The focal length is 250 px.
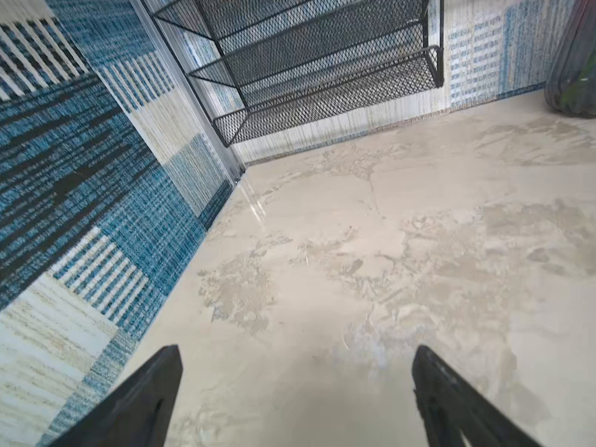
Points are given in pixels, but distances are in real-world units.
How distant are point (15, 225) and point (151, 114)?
242mm

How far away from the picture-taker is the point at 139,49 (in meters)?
0.41

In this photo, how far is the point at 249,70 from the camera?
0.44 m

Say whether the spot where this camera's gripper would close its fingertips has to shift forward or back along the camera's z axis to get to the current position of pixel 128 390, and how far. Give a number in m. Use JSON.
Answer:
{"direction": "back", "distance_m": 0.026}

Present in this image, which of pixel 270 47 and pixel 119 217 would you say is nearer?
pixel 119 217

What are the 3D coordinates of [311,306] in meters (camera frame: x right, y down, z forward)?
(0.012, 0.073, 0.238)

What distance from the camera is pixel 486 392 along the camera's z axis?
0.504 feet

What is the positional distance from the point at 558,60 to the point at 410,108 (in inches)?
7.46

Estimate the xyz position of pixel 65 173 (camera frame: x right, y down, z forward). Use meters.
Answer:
(-0.280, -0.057, 0.293)

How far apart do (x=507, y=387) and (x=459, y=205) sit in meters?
0.16

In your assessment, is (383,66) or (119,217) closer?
(119,217)

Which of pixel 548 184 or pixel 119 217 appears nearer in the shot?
pixel 548 184

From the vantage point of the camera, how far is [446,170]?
30.5 cm

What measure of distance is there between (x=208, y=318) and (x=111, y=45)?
399 millimetres

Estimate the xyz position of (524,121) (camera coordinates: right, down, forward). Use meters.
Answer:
(0.287, -0.121, 0.318)

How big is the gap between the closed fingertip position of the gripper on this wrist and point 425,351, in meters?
0.05

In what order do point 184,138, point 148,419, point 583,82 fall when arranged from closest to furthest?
point 148,419 → point 583,82 → point 184,138

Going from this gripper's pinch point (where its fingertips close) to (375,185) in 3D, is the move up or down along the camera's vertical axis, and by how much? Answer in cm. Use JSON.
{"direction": "up", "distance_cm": 9.7}

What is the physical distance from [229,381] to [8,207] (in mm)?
275

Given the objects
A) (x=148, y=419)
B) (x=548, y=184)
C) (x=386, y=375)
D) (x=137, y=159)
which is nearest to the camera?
(x=148, y=419)

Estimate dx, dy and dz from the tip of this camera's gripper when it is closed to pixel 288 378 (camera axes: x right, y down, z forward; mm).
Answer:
(-5, 65, 104)

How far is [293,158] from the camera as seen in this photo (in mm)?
490

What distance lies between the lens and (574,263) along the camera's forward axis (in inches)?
7.31

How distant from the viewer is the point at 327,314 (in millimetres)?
227

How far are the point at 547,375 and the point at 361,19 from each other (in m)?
0.44

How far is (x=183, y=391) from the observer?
0.732ft

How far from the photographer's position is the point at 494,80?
1.300 ft
